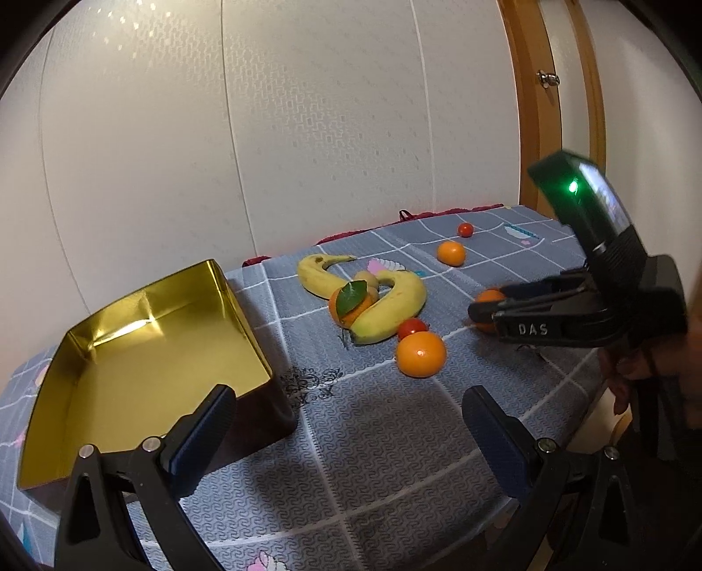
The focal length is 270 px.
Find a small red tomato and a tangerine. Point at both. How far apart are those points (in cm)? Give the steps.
Small red tomato: at (413, 324), depth ≈ 22.4 cm
Tangerine: at (420, 353), depth ≈ 18.7 cm
Gap in the image plane ≈ 1.9 cm
Depth gap = 22.4 - 18.7 = 3.7 cm
Total distance = sqrt(gap in the image plane^2 + depth gap^2) = sqrt(1.9^2 + 3.7^2) = 4.2 cm
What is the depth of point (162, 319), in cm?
31.5
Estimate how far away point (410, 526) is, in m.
0.107
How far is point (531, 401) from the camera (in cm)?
16.1
